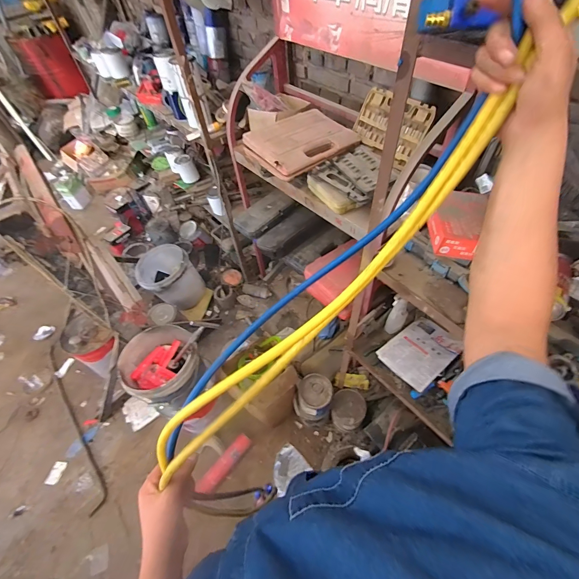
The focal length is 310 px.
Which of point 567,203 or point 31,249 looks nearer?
point 567,203

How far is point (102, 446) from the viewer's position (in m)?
1.589

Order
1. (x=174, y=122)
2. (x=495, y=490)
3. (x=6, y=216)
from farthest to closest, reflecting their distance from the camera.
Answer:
(x=174, y=122) → (x=6, y=216) → (x=495, y=490)

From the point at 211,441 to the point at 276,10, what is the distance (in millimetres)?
1769

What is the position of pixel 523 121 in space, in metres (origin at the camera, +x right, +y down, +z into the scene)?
(0.224, -0.161, 0.270)

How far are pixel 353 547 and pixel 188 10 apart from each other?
2179 mm

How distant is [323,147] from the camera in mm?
953

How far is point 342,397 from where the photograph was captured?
1420 mm

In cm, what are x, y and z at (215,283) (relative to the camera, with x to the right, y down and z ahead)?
(-48.3, -5.5, 210.2)

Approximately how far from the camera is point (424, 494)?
0.223 m

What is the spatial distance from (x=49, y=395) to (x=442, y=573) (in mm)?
2119

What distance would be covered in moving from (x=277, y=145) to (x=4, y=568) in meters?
1.857

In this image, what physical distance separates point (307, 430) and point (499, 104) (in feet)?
4.837

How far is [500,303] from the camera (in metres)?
0.329

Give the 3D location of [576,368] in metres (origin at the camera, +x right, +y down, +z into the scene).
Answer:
(0.575, 0.155, 0.591)

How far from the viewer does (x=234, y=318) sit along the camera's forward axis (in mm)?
1933

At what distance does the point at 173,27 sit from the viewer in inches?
37.61

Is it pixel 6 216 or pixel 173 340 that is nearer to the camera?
pixel 6 216

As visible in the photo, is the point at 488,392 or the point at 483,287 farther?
the point at 483,287

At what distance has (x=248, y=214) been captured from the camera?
139.2 centimetres

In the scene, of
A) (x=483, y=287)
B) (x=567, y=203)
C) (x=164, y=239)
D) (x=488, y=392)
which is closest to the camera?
(x=488, y=392)

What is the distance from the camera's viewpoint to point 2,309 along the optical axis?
2.118 meters

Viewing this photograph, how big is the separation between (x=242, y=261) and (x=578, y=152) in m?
1.569
